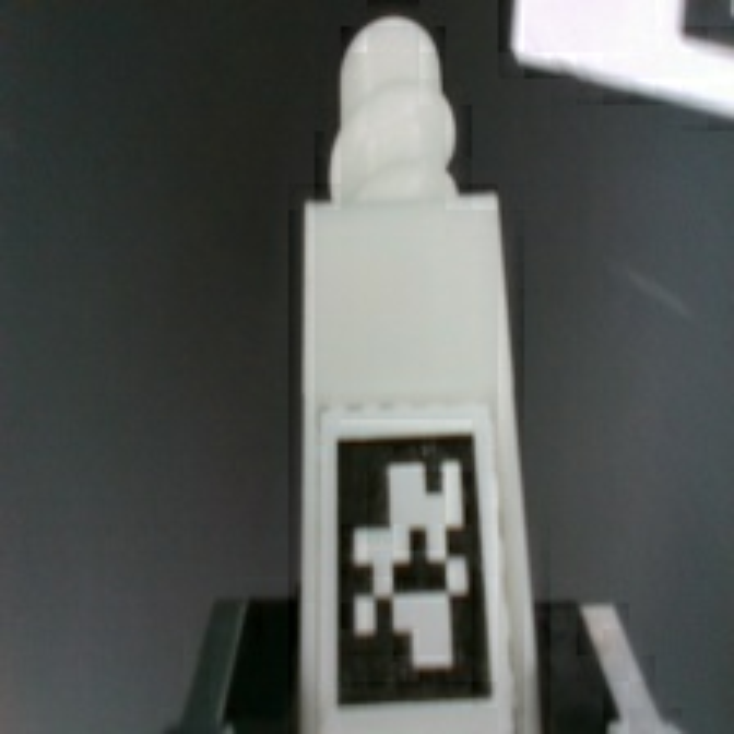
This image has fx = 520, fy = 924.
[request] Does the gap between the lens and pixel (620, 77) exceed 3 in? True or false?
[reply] true
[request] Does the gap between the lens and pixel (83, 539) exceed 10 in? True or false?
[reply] false
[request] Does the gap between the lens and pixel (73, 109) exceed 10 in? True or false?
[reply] false
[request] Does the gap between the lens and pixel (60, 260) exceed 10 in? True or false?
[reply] false
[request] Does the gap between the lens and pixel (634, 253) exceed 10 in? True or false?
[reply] false
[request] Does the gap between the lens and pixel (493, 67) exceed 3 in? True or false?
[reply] true
